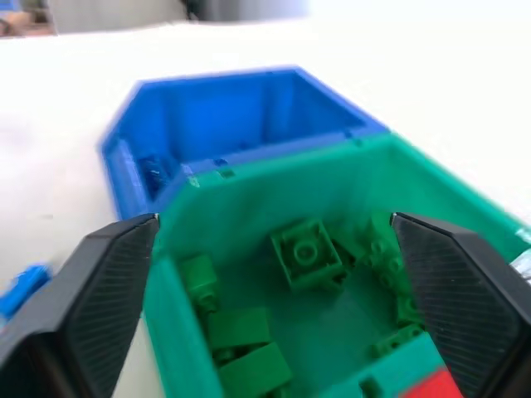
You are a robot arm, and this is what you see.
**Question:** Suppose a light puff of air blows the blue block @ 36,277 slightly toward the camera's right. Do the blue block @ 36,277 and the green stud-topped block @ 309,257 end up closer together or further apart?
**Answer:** closer together

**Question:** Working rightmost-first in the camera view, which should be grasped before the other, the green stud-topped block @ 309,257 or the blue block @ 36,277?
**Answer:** the green stud-topped block

